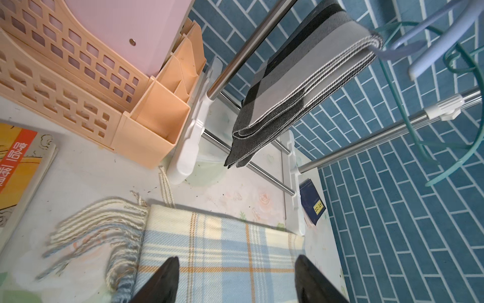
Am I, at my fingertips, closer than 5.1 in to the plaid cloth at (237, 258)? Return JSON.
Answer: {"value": false}
